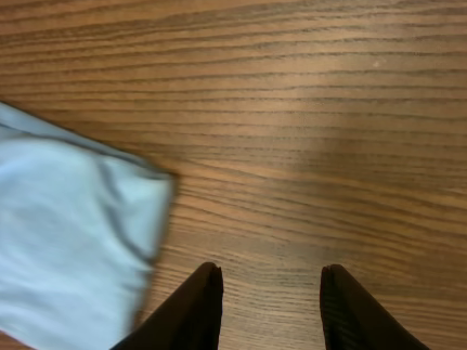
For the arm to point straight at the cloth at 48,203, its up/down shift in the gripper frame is 8.1 centimetres down.
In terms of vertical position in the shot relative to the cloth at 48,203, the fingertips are further down.
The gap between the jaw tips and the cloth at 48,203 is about 25.6 centimetres.
